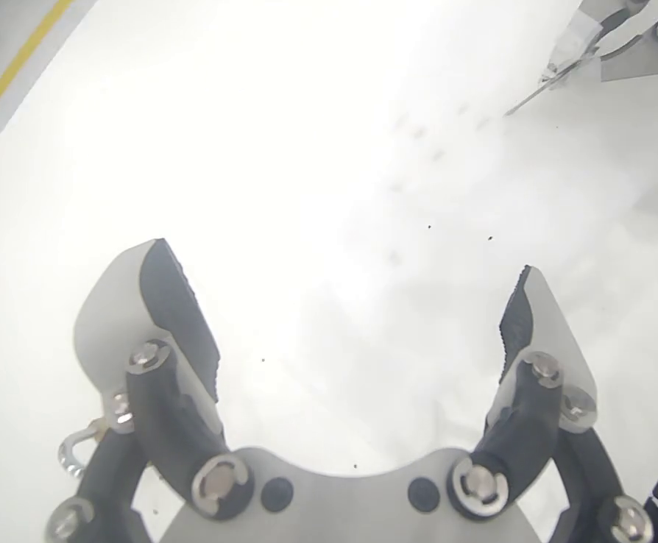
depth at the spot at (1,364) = 30.6 centimeters
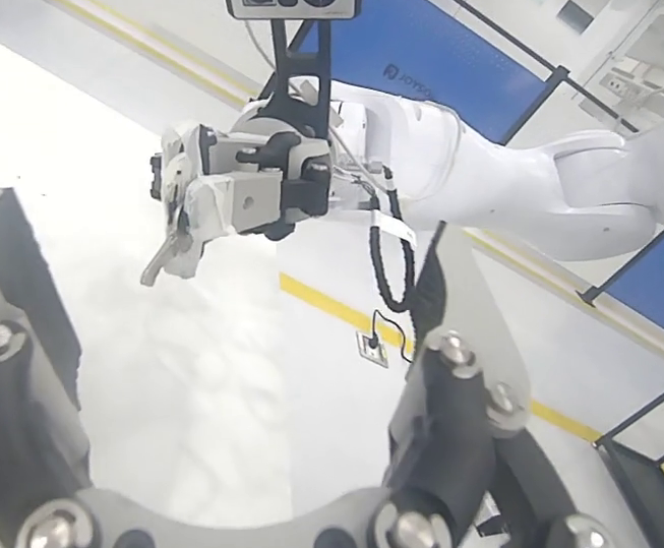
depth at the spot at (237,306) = 45.7 centimeters
